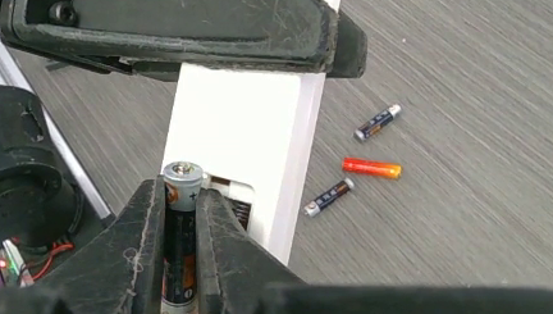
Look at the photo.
Operator: Find the depth of point x=543, y=191. I need it in mm.
Robot: 429 millimeters
Operator: please estimate depth for point x=342, y=39
I need it in mm.
Robot: 146 millimeters
Operator: Which is more close to camera, point x=92, y=74 or point x=266, y=232?
Robot: point x=266, y=232
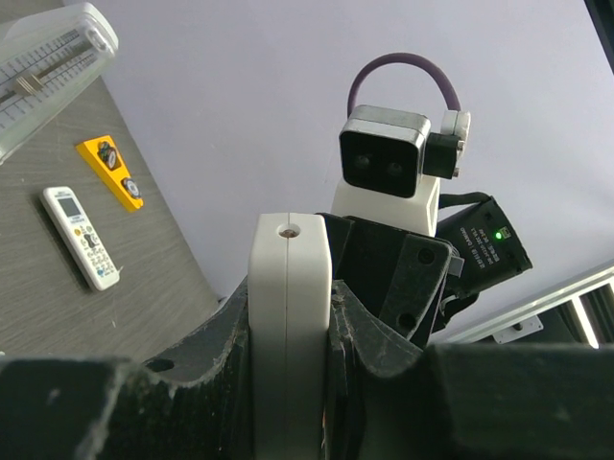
Operator: Find the depth of point x=118, y=315. I need it in mm.
Robot: 515 millimeters
Operator: please estimate depth for point x=99, y=342
I need it in mm.
Robot: 461 millimeters
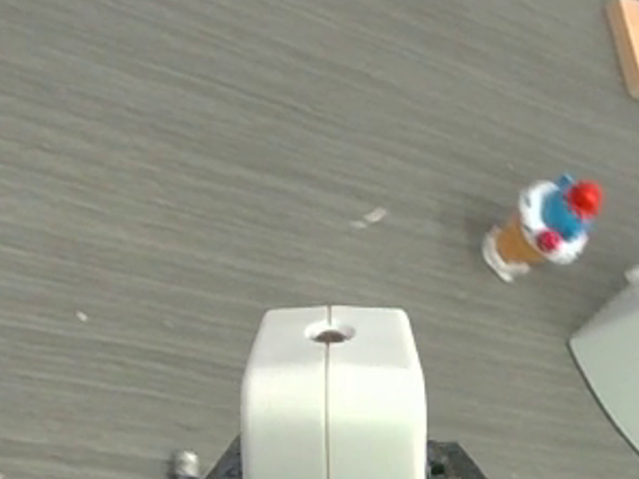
Operator: Find the depth of point x=161, y=96. I need it in mm.
Robot: 451 millimeters
Operator: please estimate depth for point x=486, y=70
I need it in mm.
Robot: 572 millimeters
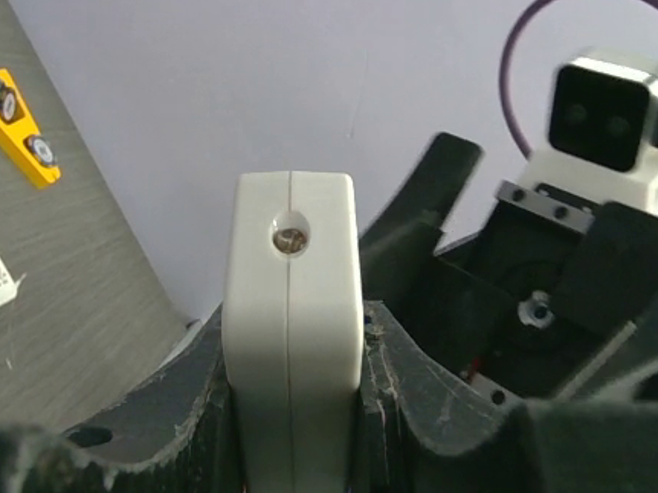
Operator: Find the depth of point x=171, y=151. I need it in mm.
Robot: 866 millimeters
Operator: please estimate depth for point x=251, y=209
I need it in mm.
Robot: 105 millimeters
